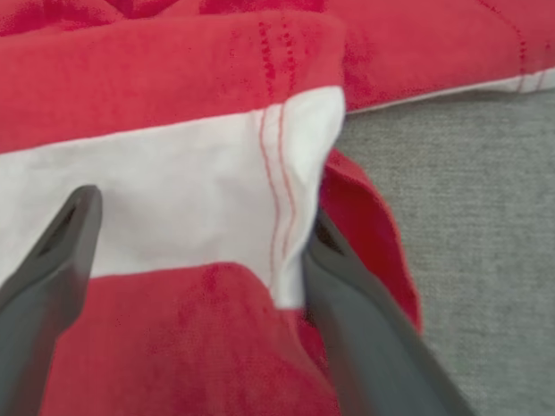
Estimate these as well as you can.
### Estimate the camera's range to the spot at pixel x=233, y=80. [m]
0.10 metres.

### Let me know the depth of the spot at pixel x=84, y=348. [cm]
11 centimetres.

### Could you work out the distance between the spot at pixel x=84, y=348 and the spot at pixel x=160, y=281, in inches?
1 inch.

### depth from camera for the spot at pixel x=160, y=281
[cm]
11 centimetres.

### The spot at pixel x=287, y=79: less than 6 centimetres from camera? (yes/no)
No.

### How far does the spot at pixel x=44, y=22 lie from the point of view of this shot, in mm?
107 millimetres.

